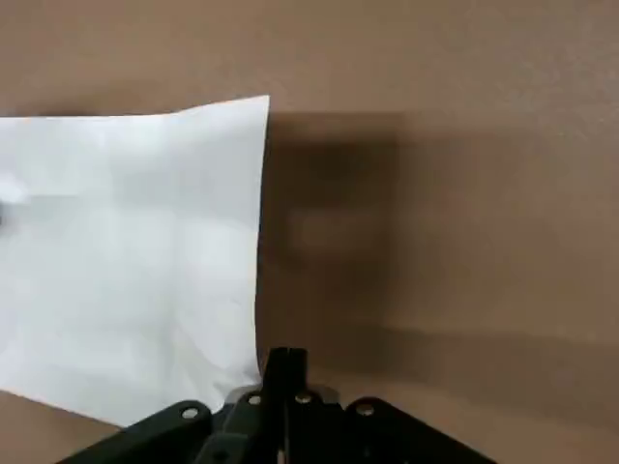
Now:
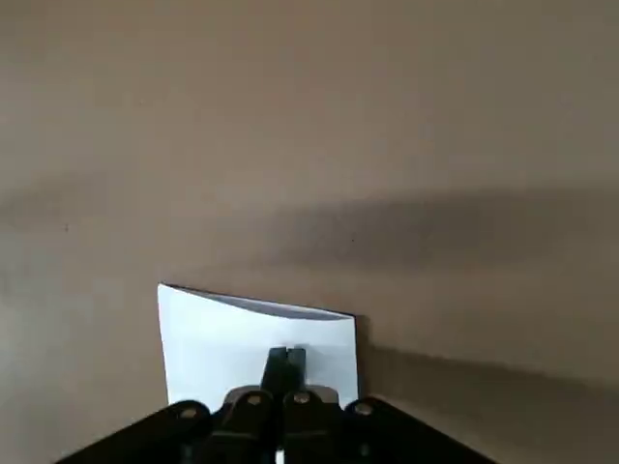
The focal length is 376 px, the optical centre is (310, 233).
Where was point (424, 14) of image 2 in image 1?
out of view
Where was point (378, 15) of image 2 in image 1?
out of view
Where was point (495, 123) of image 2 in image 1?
out of view
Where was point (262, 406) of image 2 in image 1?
on the gripper
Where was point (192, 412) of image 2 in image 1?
on the gripper
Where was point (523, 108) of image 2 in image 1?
out of view
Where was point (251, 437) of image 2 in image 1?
on the gripper
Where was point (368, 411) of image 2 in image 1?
on the gripper
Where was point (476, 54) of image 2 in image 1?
out of view
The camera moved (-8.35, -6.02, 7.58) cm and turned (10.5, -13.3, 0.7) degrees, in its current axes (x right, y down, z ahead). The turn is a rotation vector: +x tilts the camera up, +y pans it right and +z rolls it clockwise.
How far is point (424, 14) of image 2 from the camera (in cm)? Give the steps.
In image 1: out of view, so can't triangulate
Depth by eye ~ 13.4 cm
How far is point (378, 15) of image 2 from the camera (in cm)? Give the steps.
In image 1: out of view, so can't triangulate
Depth by eye ~ 14.3 cm
